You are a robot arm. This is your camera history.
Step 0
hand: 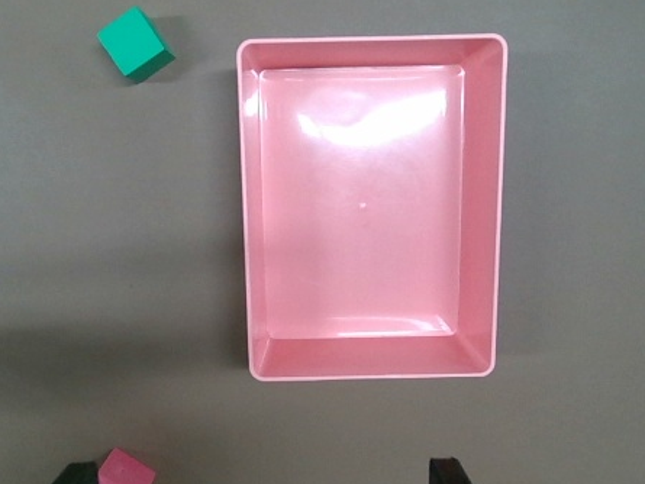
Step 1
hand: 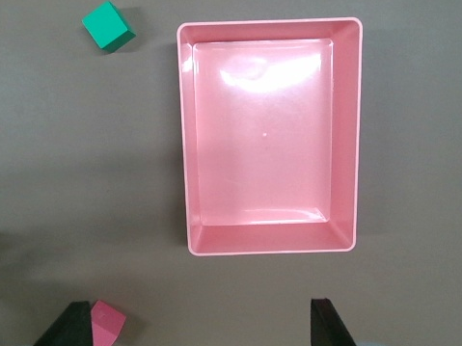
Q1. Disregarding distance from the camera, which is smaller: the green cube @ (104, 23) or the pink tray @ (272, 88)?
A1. the green cube

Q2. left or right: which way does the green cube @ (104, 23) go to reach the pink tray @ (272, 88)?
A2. right

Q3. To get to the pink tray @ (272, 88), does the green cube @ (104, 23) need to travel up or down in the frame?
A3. down

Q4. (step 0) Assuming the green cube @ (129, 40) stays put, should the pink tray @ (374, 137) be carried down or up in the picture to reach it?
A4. up

